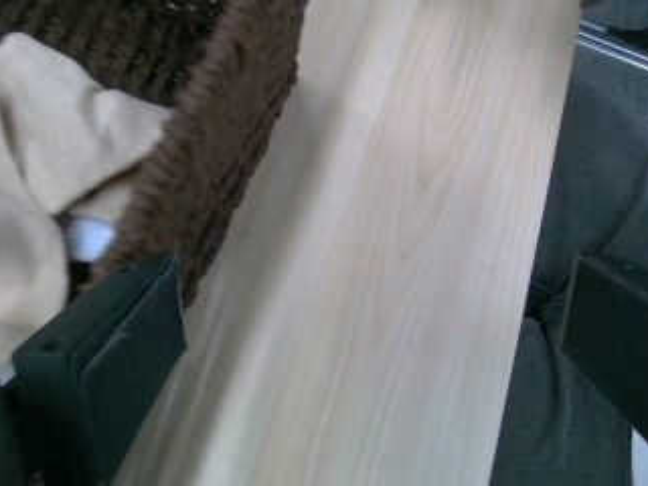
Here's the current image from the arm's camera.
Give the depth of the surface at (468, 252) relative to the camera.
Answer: Roughly 0.234 meters.
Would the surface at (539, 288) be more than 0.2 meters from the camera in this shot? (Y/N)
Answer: Y.
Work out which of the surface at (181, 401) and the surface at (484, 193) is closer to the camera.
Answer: The surface at (181, 401).
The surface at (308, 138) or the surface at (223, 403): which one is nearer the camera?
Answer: The surface at (223, 403).
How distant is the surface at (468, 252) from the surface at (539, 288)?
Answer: Roughly 0.147 meters.
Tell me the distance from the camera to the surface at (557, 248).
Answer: Roughly 0.330 meters.
